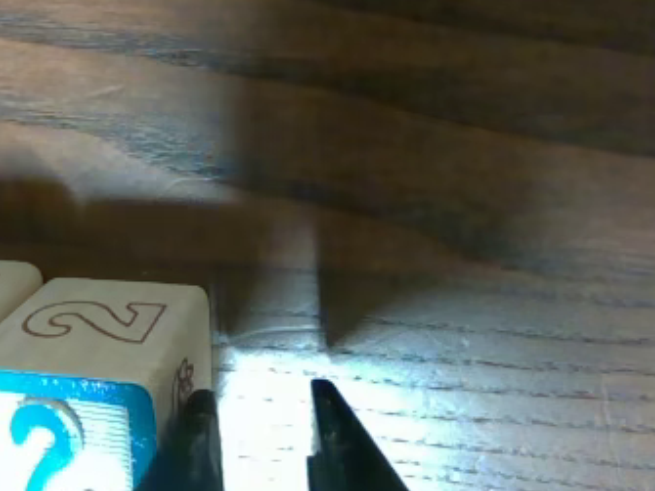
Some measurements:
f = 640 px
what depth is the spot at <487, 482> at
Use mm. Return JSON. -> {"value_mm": 117}
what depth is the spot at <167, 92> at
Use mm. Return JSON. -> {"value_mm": 95}
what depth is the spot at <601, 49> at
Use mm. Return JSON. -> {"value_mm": 91}
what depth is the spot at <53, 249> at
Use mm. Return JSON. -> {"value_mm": 105}
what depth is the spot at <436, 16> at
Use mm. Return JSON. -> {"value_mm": 90}
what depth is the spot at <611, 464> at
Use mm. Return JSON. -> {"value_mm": 114}
